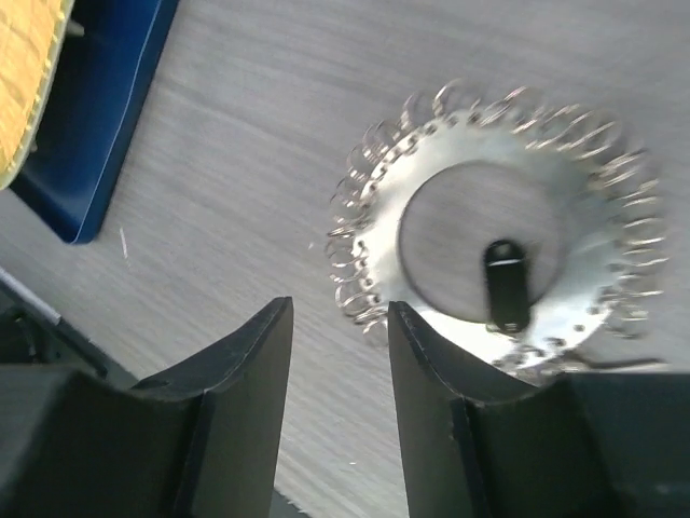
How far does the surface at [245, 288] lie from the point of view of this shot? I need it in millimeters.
Estimated at 289mm.
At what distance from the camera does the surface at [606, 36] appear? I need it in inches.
Around 7.5in.
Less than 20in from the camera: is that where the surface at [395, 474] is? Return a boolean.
True
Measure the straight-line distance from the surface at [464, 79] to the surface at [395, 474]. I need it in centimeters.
Looks like 23.2cm.
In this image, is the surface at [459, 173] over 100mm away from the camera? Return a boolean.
True
